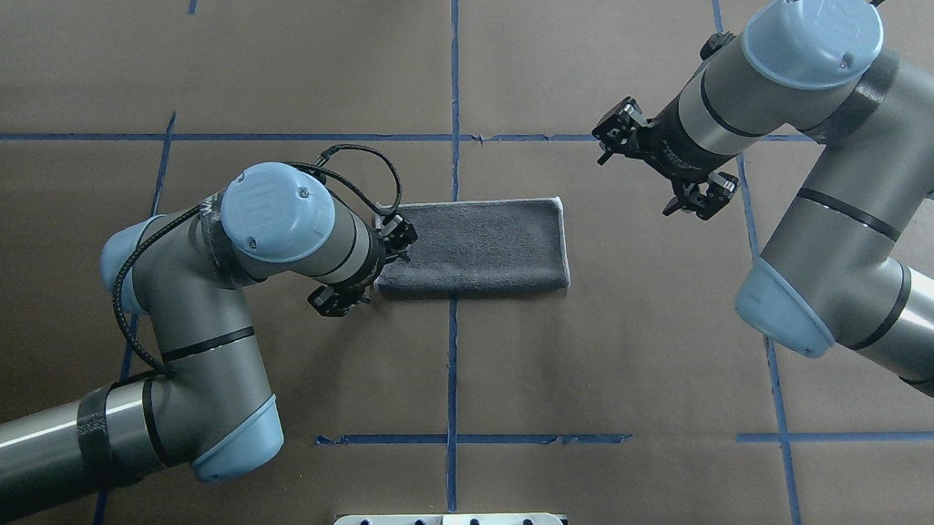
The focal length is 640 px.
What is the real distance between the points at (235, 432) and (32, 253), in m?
0.514
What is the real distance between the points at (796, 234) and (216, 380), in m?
0.458
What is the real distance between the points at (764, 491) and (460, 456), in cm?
35.3
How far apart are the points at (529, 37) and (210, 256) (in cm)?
61.5
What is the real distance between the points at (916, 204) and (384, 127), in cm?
64.0
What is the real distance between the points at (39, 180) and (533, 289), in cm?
68.2
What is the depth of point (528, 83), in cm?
93.1
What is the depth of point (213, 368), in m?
0.507
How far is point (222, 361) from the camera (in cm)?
51.0
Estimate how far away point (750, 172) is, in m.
0.883
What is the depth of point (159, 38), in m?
0.946
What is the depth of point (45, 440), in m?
0.479
